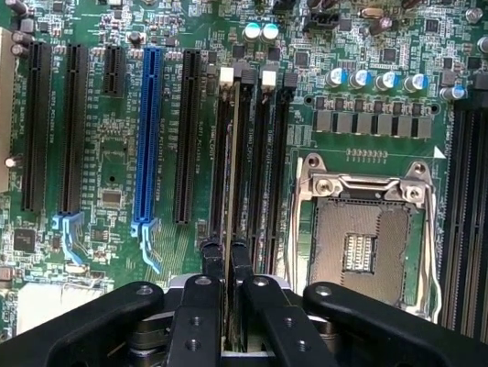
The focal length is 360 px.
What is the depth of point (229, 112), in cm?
18.9
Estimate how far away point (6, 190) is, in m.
0.20
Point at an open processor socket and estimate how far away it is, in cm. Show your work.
Pixel: (360, 239)
Endpoints: (289, 231), (435, 241)
Apparent size = √((435 − 289)² + (241 − 231)²) = 146 px
Physical size ≈ 7.6 cm
Distance from the camera = focal length × physical size / apparent size = 360 × 7.6 / 146 = 18.7 cm
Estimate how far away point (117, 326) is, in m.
0.09
